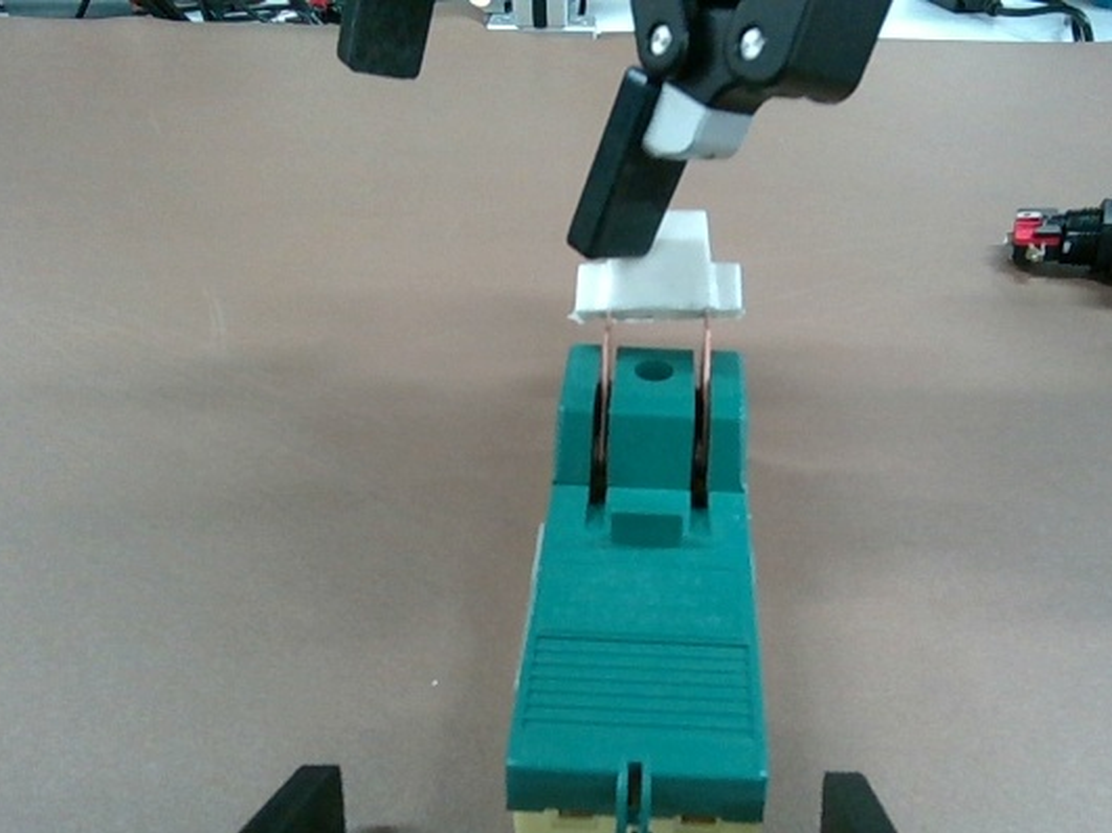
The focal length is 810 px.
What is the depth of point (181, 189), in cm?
37.1
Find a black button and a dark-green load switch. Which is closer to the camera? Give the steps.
Black button: at (1106, 227), depth ≈ 32.0 cm
Dark-green load switch: at (641, 631), depth ≈ 14.6 cm
Comparison: 14.6 < 32.0
Closer: dark-green load switch
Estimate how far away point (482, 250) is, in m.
0.333
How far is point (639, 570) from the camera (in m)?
0.158
